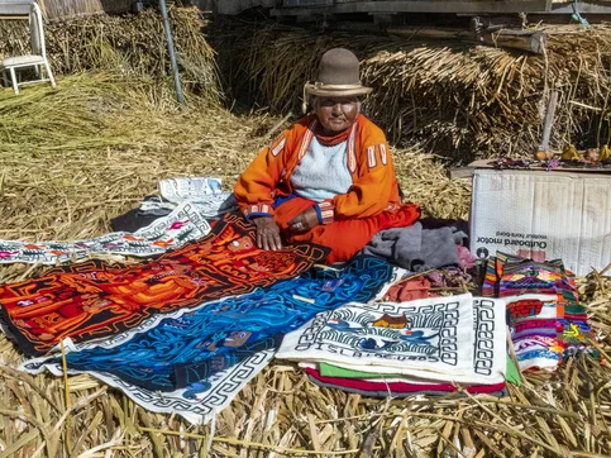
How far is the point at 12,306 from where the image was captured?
296 centimetres

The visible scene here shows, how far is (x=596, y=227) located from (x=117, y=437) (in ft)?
7.78

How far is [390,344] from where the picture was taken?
8.76 feet

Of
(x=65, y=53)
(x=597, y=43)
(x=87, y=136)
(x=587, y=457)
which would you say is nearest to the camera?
(x=587, y=457)

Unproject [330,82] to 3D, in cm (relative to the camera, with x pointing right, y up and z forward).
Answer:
(12, 71, 359)

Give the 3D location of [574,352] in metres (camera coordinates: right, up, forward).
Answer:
(0.99, -0.45, 2.72)

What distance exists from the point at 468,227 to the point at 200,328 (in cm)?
160

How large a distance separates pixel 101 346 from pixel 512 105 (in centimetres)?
382

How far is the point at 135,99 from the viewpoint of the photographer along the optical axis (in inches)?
318

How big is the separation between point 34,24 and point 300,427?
696cm

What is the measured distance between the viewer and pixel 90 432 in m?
2.33

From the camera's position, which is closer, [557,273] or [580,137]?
[557,273]

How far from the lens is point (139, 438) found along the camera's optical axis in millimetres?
2309

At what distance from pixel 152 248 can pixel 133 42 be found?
5383 millimetres

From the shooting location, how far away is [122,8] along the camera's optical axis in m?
8.80

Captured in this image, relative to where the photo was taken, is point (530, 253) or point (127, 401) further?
point (530, 253)

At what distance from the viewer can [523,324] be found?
285 cm

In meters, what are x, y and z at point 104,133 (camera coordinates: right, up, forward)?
(-1.84, 0.88, 6.76)

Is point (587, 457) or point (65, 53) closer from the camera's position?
point (587, 457)

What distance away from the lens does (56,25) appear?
327 inches

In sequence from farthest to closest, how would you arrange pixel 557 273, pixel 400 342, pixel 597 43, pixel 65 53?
pixel 65 53, pixel 597 43, pixel 557 273, pixel 400 342

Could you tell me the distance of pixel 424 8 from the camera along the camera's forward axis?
20.9 feet

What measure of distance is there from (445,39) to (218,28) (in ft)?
12.6
